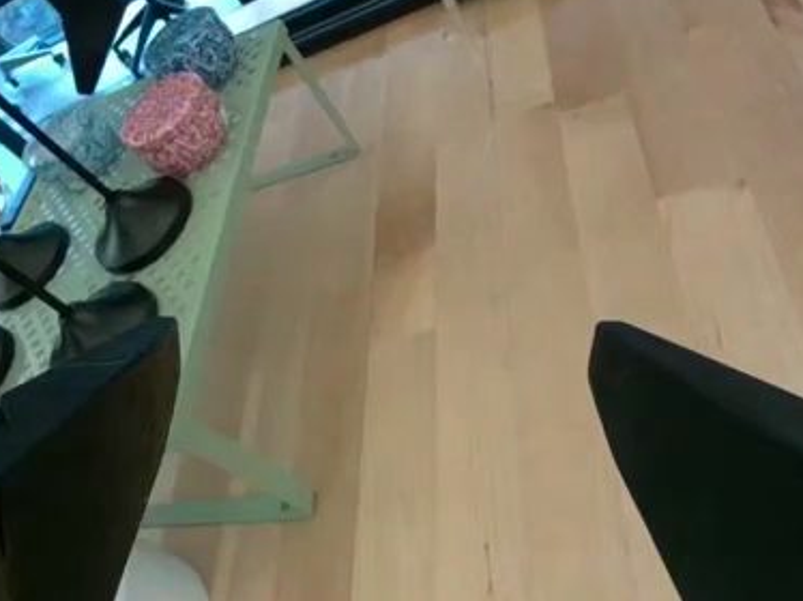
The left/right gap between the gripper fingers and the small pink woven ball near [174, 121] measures 0.09 metres to the left.
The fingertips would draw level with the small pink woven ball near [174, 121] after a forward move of 0.31 metres.
